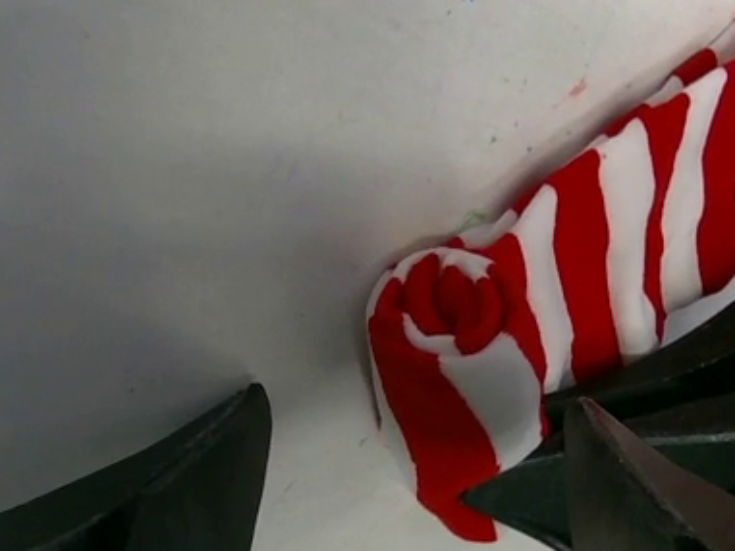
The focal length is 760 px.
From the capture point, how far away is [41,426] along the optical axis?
0.415ft

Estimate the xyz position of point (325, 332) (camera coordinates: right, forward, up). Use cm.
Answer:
(-0.8, 15.7, -1.2)

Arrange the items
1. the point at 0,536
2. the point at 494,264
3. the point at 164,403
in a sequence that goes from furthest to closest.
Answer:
the point at 494,264 → the point at 164,403 → the point at 0,536

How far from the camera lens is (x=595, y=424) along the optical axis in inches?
4.69

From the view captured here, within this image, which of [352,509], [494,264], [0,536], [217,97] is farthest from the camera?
[352,509]

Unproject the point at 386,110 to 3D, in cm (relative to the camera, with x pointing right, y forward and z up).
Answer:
(0.4, 14.1, 3.0)

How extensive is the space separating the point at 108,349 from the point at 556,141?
0.355ft

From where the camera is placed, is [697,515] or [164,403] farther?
[164,403]

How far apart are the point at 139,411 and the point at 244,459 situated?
0.021m

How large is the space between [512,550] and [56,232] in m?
0.211

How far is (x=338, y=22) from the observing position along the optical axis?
5.00 inches

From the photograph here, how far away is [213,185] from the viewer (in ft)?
0.415

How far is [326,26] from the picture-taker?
0.414 ft

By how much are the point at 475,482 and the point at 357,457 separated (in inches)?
1.16

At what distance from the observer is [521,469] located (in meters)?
0.181

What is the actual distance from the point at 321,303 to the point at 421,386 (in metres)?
0.028

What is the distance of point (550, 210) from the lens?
0.171 m

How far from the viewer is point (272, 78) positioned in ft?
0.409

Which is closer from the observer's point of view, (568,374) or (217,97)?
(217,97)

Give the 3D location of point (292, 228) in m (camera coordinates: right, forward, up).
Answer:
(-0.013, 0.140, 0.008)

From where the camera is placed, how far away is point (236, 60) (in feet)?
0.392

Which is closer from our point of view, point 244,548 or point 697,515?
point 697,515

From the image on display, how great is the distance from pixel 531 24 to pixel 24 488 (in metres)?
0.128
